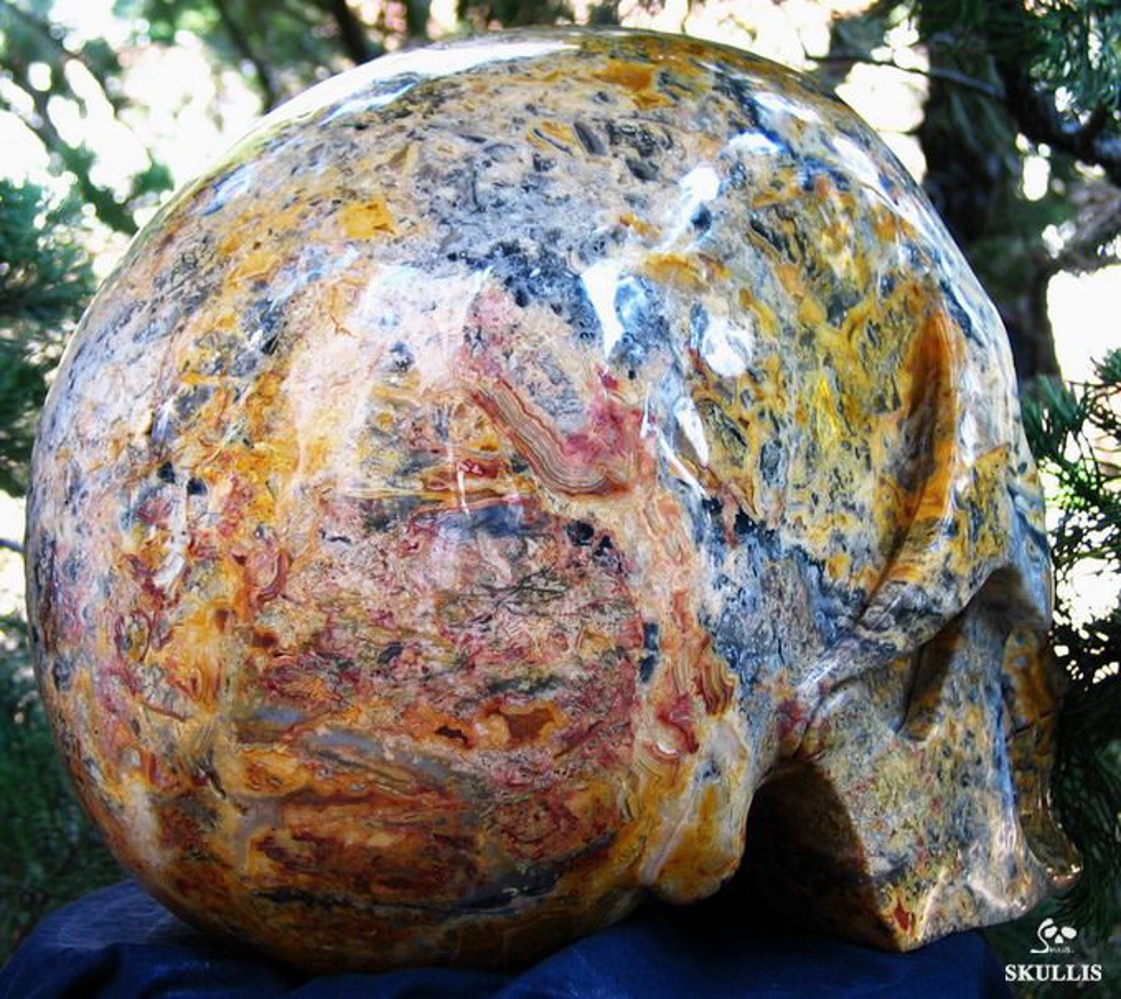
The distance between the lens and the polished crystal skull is 50.6 centimeters.
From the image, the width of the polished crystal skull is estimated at 19.1 centimeters.
